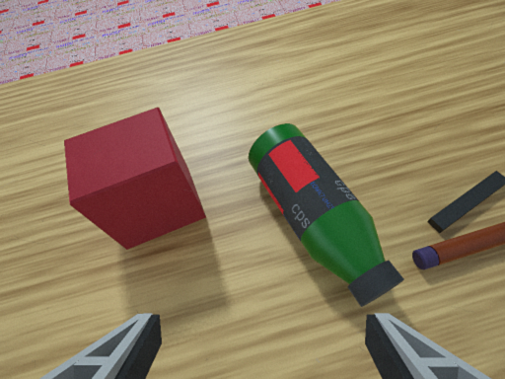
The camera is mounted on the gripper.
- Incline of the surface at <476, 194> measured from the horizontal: 1 degree
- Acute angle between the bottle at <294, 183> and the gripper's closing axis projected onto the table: 62 degrees
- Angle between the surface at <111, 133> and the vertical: 90 degrees
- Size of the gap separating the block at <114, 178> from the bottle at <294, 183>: 1.9 in
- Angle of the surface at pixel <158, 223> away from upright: 0 degrees
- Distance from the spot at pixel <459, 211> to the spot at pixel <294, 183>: 4.9 in
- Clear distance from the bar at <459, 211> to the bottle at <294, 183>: 1.9 in
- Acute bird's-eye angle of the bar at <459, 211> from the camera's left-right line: 32 degrees
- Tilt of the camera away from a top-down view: 32 degrees
